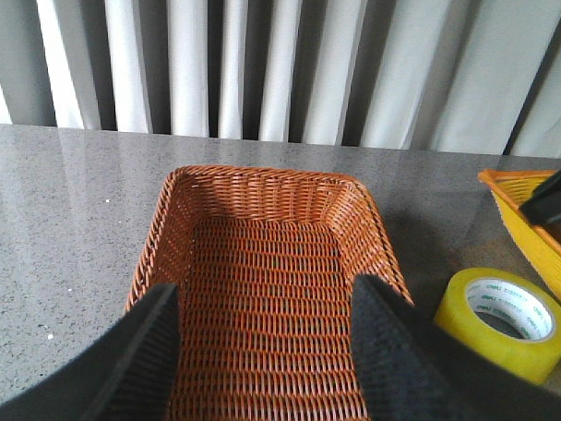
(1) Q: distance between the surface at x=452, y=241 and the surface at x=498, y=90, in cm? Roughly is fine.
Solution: About 29cm.
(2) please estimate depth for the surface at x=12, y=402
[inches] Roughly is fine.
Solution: Maybe 3in.
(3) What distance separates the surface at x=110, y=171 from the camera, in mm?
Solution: 638mm.
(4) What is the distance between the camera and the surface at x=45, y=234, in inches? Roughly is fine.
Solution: Estimated at 20in.
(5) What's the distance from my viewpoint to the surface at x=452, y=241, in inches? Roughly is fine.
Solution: The camera is 23in from the surface at x=452, y=241.
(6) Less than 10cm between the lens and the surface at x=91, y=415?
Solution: Yes.
